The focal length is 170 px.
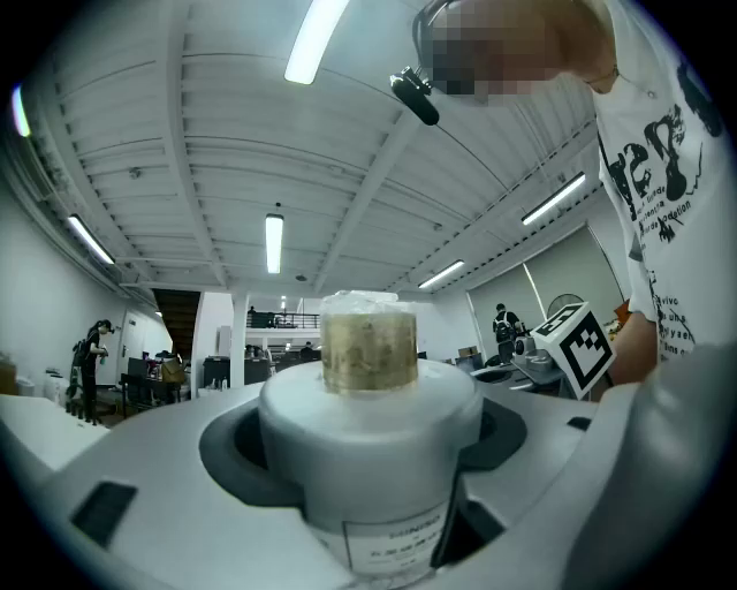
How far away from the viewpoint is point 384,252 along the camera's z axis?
3127mm

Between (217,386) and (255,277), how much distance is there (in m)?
2.309

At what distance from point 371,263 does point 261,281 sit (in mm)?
2502

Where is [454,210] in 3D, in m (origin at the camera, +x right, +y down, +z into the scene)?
(1.258, -1.199, 2.242)

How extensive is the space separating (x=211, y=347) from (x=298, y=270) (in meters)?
2.835

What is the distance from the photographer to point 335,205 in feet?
6.824

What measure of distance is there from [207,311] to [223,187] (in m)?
2.881

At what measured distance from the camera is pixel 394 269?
367.4 cm

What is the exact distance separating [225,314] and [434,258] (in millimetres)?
5364

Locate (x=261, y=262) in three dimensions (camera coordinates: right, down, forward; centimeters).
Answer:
(-201.6, -58.4, 300.7)

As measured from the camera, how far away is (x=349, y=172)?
5.535 feet

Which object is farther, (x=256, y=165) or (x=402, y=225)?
(x=402, y=225)

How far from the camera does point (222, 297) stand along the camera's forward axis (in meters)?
3.713

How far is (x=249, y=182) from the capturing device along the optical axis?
1578mm

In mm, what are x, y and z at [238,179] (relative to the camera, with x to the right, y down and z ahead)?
(-1459, -1290, 1500)

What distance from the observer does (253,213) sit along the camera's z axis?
1.993 m

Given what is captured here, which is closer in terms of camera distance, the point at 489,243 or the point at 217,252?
the point at 217,252

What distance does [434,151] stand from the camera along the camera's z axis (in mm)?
1474

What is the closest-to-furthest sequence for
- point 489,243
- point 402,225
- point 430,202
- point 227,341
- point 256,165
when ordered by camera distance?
point 256,165
point 430,202
point 402,225
point 489,243
point 227,341

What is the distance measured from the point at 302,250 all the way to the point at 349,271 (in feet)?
3.615

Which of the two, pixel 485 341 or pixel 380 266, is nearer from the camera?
pixel 380 266

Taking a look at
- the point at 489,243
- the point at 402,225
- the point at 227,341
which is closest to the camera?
the point at 402,225

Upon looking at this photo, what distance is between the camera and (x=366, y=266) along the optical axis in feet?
11.488
